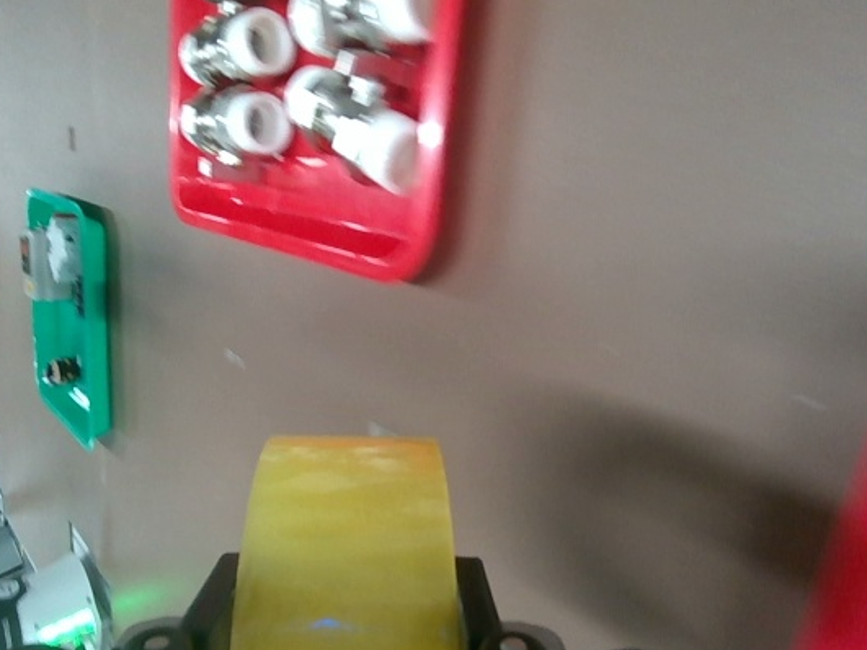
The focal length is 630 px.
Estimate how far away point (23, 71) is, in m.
0.969
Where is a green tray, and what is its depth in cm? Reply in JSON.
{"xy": [69, 332], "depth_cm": 96.0}
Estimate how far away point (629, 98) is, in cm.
28.2
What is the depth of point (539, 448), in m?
0.346
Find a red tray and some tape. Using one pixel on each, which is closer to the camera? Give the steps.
Red tray: pixel (304, 209), depth ≈ 47.2 cm
Tape: pixel (345, 639), depth ≈ 12.9 cm
Depths: 12.9 < 47.2
Answer: tape
